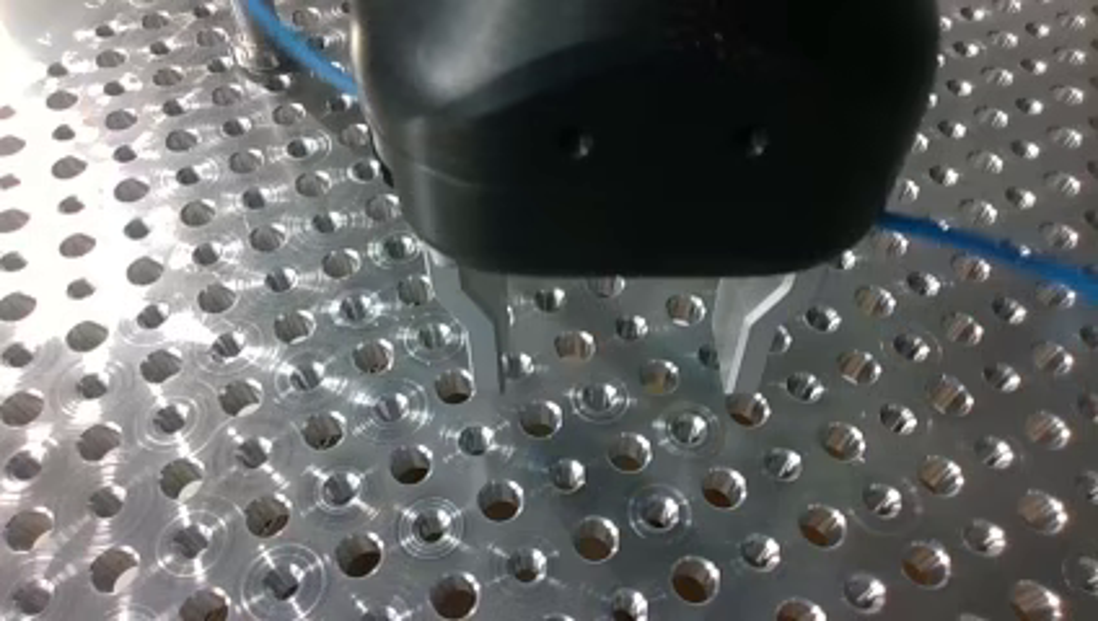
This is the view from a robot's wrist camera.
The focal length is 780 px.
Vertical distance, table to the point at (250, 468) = 0 millimeters
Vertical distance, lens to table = 149 millimeters
